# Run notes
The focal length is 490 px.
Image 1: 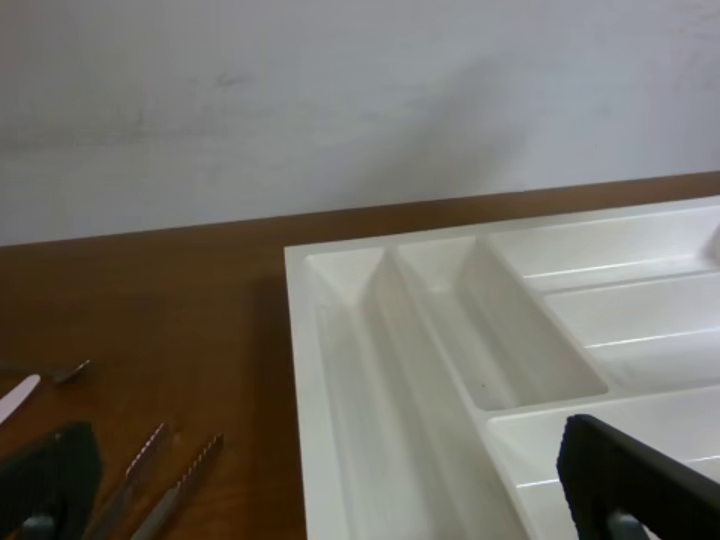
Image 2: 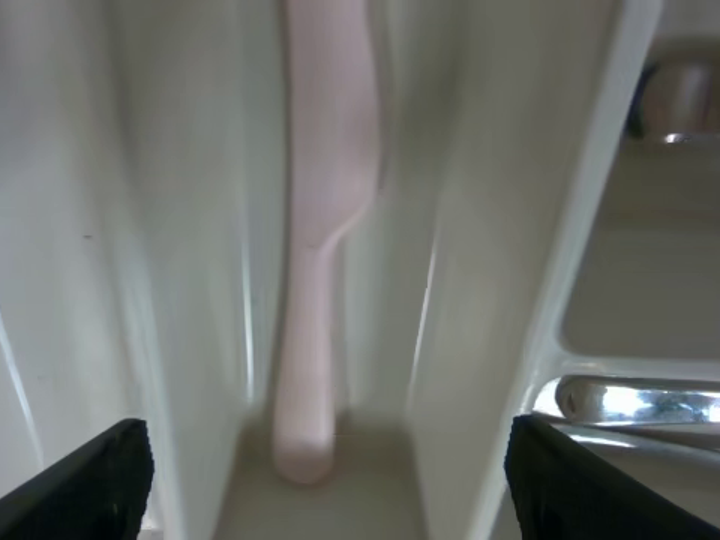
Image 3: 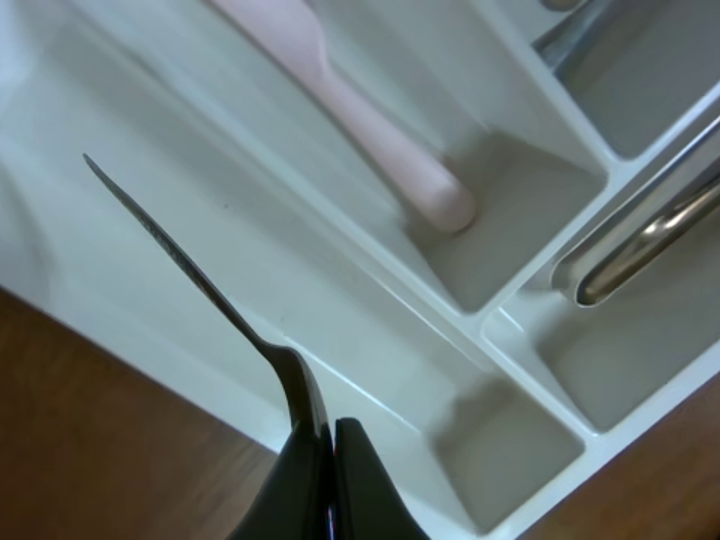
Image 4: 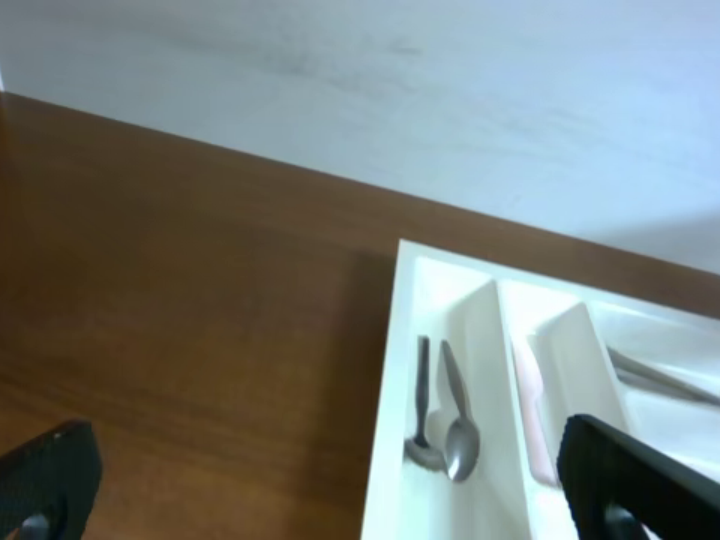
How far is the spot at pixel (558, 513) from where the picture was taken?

Roughly 29.2cm from the viewpoint.

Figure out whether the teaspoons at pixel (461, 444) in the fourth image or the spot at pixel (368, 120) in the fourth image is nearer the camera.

The teaspoons at pixel (461, 444) in the fourth image is closer to the camera.

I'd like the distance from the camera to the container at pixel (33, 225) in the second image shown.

Estimated at 13.4cm.

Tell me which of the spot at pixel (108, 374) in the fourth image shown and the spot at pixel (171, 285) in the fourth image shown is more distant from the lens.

The spot at pixel (171, 285) in the fourth image shown is further.

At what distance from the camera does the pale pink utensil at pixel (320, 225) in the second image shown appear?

Roughly 13.5cm from the viewpoint.

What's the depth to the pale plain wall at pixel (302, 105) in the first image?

Maybe 56.4cm.

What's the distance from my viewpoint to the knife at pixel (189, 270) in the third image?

About 21.5cm.

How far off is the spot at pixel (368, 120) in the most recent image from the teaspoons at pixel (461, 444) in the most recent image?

Best guess: 39.3cm.

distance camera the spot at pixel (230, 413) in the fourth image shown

Close to 33.5cm.

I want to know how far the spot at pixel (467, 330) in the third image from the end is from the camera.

About 15.0cm from the camera.

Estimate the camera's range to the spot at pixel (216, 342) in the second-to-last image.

It's about 21.2cm away.

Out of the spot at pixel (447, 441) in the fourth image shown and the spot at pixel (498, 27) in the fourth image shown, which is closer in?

The spot at pixel (447, 441) in the fourth image shown, by the look of it.

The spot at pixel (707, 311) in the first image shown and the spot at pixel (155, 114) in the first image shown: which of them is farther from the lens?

Farther: the spot at pixel (155, 114) in the first image shown

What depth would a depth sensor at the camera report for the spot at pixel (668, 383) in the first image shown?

Somewhere near 34.3cm.

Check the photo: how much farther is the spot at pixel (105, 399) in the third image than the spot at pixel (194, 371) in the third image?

Around 5.0cm deeper.

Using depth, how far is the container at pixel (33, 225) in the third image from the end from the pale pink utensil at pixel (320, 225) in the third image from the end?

Approximately 8.2cm.

